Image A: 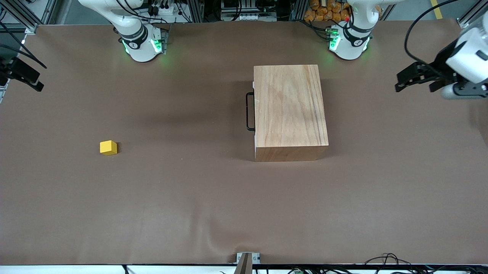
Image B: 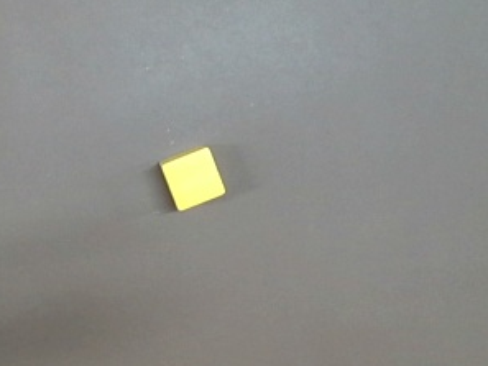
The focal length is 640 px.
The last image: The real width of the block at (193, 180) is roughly 2.4 inches.
